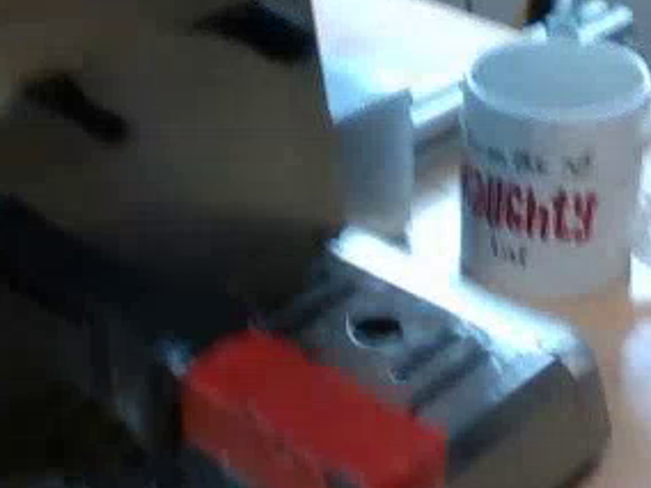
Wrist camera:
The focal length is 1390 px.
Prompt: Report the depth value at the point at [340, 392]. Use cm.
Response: 24.2 cm

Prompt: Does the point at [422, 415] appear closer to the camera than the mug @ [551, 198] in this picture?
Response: Yep

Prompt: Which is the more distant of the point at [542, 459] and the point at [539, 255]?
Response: The point at [539, 255]

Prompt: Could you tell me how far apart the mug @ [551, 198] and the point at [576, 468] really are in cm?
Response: 13.0 cm

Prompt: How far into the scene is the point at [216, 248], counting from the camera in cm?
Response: 50.0 cm

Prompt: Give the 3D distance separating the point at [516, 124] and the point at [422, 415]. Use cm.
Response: 15.9 cm

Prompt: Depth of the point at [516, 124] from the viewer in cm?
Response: 56.1 cm

